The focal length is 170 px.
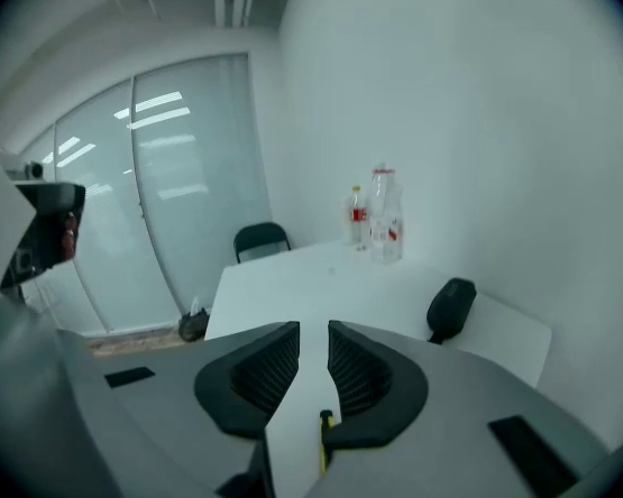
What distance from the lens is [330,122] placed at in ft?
2.210

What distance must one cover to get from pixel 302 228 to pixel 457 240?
1123mm

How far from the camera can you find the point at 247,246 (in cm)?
140.5

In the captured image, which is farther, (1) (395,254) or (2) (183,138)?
(2) (183,138)

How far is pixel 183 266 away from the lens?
1.386 m

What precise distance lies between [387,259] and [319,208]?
1.966ft

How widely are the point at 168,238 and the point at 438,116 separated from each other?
189.5cm

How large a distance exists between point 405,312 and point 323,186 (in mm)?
769

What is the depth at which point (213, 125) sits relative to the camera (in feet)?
3.748

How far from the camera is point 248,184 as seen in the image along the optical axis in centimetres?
140.2

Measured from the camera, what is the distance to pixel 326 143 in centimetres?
76.5

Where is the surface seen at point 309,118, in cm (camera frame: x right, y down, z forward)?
(-1.9, -78.6, 85.7)

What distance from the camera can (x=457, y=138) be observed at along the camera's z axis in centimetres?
24.9

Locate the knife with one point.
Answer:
(323, 439)

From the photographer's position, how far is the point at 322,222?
3.330 feet

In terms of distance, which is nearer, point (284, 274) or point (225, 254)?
point (284, 274)

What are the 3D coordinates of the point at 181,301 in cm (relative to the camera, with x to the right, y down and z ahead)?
(-130.9, 53.9, 145.1)

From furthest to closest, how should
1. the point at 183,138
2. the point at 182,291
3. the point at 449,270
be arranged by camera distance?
the point at 182,291
the point at 183,138
the point at 449,270
